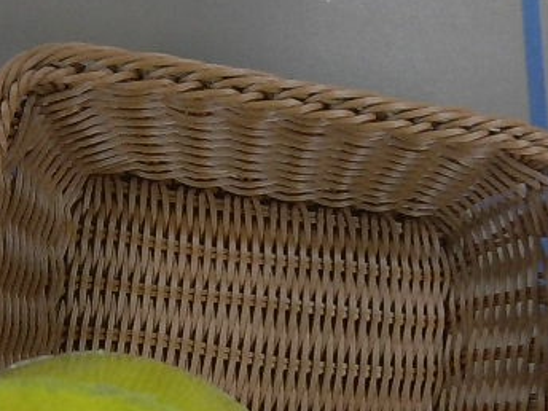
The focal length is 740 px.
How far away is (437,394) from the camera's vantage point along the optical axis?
1.102 feet

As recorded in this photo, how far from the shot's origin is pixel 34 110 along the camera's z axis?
0.278m

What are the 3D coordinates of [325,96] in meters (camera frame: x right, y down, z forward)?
(0.020, -0.042, 0.289)

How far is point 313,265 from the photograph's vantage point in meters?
0.334

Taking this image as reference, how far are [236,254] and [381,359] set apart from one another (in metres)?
0.081

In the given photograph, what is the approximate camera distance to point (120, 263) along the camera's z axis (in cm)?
31.8

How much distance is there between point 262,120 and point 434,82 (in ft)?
0.400

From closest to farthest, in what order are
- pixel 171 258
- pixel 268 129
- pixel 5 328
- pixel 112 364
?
pixel 112 364 < pixel 5 328 < pixel 268 129 < pixel 171 258

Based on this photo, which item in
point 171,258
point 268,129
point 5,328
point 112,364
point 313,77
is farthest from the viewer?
point 313,77

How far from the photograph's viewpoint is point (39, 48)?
0.272 m

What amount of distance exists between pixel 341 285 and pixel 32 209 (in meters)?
0.139

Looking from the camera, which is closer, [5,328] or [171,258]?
[5,328]

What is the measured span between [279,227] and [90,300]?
0.090 m

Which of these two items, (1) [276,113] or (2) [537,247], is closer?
(1) [276,113]

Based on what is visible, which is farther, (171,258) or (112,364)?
(171,258)

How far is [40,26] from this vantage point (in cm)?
34.0

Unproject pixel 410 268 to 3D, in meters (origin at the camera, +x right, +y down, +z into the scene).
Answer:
(0.063, 0.029, 0.344)

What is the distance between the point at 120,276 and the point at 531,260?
17.5 cm

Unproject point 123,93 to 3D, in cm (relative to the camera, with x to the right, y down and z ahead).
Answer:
(-5.7, -4.2, 28.0)

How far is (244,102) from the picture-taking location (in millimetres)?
283

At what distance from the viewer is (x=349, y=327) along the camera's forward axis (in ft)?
1.087

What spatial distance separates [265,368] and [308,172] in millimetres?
88

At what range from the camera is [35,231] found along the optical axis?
29.1cm
